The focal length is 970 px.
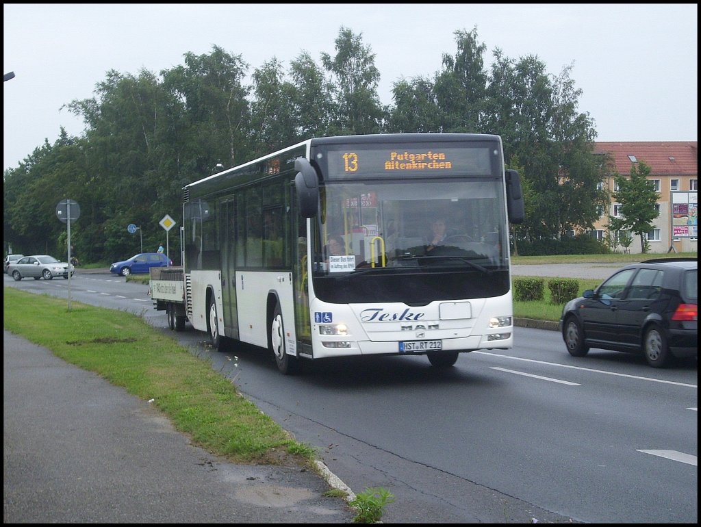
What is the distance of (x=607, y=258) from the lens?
209 ft

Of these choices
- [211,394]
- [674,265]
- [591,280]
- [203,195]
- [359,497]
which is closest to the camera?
[359,497]

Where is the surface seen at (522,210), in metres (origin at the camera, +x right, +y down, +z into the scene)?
(2.19, -0.67, 12.34)

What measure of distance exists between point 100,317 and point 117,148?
53635mm

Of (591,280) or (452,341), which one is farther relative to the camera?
(591,280)

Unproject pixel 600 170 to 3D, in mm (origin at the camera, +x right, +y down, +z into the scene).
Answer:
(20413, -7589, 79375)

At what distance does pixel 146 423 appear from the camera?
29.3 feet

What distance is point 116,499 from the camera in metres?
5.92

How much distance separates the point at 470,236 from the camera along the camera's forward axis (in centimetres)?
1224

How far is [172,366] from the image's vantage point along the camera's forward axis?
13.4m

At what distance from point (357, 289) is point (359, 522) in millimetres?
6577

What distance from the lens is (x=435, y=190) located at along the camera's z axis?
1224cm

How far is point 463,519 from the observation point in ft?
19.0

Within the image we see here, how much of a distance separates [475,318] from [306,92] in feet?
212

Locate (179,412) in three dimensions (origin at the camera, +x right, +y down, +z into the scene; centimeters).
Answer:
(-165, 144, 940)

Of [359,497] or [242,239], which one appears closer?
[359,497]

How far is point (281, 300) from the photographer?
1338cm

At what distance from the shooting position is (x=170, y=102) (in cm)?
7469

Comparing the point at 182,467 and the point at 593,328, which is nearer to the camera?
the point at 182,467

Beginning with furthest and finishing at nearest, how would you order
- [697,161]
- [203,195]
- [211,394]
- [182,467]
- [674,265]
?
1. [203,195]
2. [674,265]
3. [211,394]
4. [182,467]
5. [697,161]

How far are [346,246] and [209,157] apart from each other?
209ft

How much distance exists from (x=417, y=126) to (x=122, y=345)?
206 feet

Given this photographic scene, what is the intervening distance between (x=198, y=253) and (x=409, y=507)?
1350 cm
